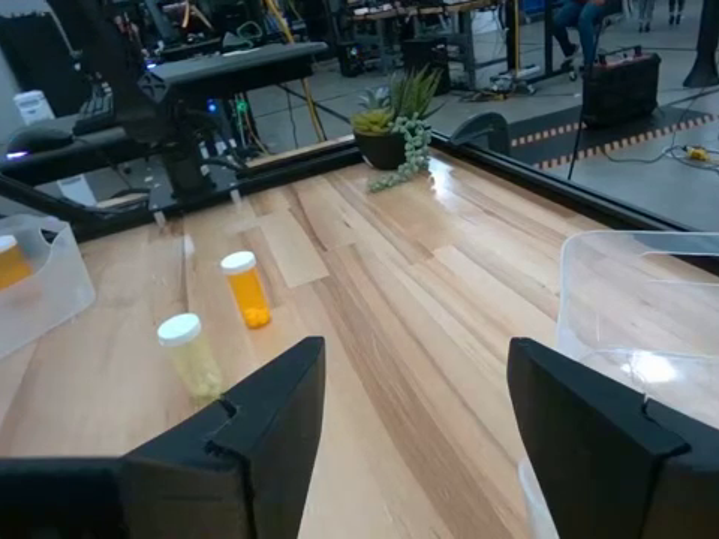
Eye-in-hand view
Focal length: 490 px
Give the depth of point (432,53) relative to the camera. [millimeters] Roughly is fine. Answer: 4916 millimetres.
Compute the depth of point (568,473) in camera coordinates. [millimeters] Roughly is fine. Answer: 78 millimetres.
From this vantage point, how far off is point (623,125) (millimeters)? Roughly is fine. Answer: 3279 millimetres.
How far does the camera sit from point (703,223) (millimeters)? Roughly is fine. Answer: 2015 millimetres.
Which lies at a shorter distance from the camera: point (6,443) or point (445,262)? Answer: Point (6,443).
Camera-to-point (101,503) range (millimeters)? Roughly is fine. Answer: 34 millimetres.
